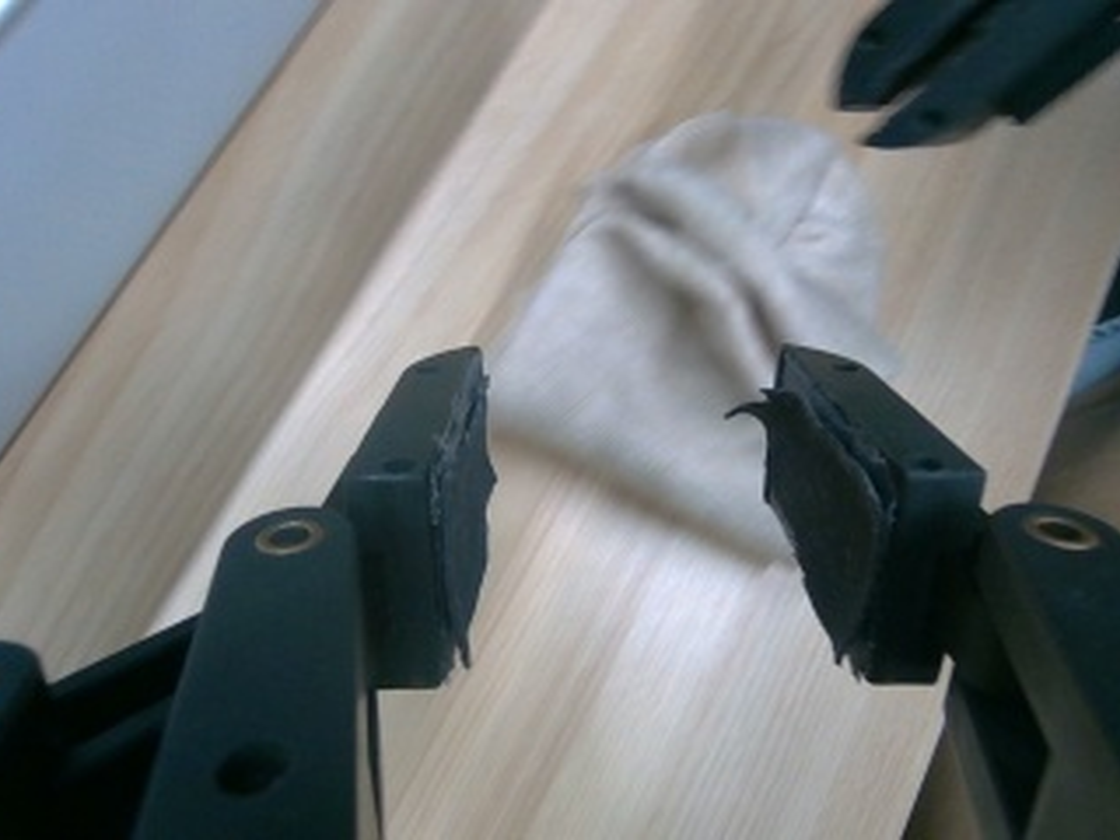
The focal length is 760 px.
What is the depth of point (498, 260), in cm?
18.5
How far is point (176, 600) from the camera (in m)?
0.161
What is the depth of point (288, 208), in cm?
17.8
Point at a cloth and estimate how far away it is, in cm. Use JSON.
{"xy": [719, 260], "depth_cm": 17.2}
